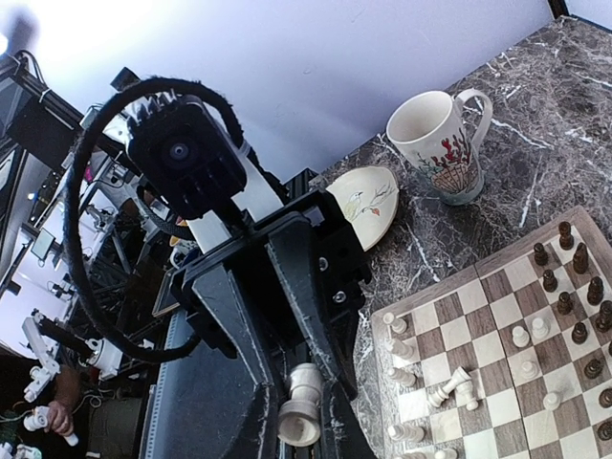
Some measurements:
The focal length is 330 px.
In this picture, how far from the camera is the point at <107, 219> in cm?

337.6 centimetres

From the camera's point of view, is the point at <20, 188> or the point at <182, 55> farther away?

the point at <20, 188>

Report the depth value at the point at <445, 304>. I need it in cm.

33.1 centimetres

closer to camera: the point at <415, 77> or the point at <120, 107>?

the point at <120, 107>

